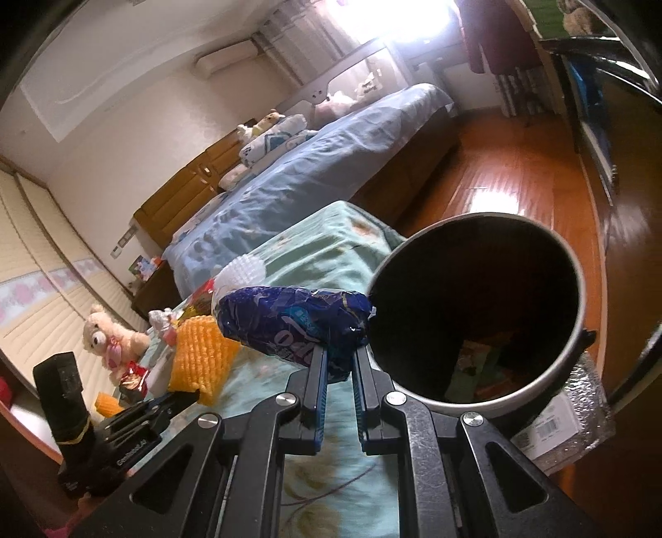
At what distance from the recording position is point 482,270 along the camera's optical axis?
0.26 m

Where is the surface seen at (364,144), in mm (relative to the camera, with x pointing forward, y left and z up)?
(864, -107, 531)

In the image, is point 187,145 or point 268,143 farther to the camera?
point 187,145

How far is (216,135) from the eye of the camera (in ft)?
7.40

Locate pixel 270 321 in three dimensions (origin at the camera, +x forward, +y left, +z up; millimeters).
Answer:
(125, 33, -19)

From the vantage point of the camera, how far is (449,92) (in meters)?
1.63

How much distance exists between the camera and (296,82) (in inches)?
95.85

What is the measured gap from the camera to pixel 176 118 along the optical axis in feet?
6.31

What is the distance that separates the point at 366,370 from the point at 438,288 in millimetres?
214

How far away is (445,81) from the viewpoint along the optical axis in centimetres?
161.9

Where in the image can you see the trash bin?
[575,269]

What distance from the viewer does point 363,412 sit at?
0.07 metres

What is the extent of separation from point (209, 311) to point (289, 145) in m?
1.66

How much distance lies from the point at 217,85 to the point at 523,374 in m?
3.50

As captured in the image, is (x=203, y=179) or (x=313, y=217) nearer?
(x=313, y=217)

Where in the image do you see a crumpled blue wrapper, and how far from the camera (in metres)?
(290, 327), 0.121 metres

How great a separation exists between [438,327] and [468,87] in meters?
2.45

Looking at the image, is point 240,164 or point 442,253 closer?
point 442,253

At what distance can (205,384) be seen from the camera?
18.0 cm
